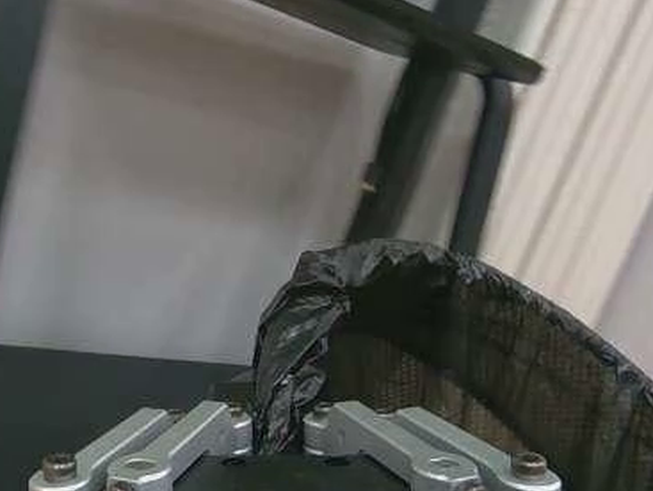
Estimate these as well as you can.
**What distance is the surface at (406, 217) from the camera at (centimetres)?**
Around 100.2 centimetres

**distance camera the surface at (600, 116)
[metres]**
Around 1.007 metres

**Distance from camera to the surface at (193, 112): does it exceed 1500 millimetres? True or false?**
False

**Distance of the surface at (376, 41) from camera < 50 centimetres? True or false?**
False

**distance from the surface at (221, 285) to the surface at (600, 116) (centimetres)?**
Around 57.0 centimetres

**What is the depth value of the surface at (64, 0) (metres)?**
Around 0.729 metres

